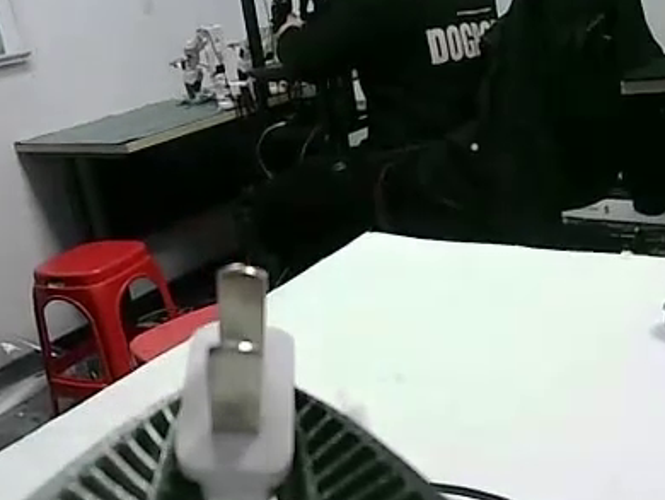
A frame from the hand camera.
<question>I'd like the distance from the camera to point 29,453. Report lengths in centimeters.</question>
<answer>Close to 44.8 centimeters.</answer>
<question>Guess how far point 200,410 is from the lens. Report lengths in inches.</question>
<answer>That's 4.5 inches.</answer>
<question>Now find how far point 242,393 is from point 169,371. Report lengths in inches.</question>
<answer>Close to 16.4 inches.</answer>
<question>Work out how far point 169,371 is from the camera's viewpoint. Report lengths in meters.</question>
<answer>Approximately 0.513 meters.</answer>
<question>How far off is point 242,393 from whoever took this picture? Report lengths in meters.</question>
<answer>Maybe 0.112 meters.</answer>
